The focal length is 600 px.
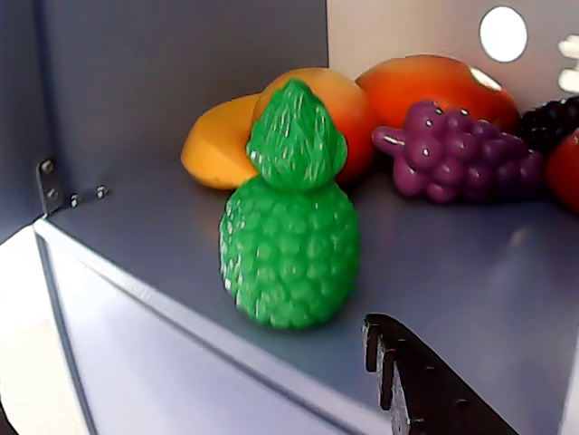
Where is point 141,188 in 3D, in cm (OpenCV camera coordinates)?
(-9.1, -1.4, 31.6)

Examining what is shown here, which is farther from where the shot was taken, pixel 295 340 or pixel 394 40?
pixel 394 40

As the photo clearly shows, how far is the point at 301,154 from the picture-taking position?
15.3 centimetres

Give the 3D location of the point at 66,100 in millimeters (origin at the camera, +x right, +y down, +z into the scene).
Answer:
(-120, -56, 283)

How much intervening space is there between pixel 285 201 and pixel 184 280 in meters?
0.08

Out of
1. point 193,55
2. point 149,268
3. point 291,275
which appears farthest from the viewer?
point 193,55

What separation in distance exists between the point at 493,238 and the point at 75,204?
205mm

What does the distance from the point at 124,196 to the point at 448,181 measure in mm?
164

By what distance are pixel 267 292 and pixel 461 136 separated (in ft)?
0.44

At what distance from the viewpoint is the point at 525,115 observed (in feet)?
1.02

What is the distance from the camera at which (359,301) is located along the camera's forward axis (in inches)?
7.81

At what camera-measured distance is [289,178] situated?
0.514 ft

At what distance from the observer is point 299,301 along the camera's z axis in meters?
0.17

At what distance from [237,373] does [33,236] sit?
157 millimetres

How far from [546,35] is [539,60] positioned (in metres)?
0.01

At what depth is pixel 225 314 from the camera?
0.20 meters

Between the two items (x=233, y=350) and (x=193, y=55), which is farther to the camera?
(x=193, y=55)

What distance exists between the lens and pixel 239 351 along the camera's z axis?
187 mm

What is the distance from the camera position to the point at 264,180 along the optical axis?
6.45 inches

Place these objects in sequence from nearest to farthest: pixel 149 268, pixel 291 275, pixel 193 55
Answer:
pixel 291 275
pixel 149 268
pixel 193 55

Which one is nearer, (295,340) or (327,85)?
(295,340)

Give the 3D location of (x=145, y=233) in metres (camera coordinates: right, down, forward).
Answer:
(-0.074, 0.008, 0.263)

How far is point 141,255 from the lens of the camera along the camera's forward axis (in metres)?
0.24
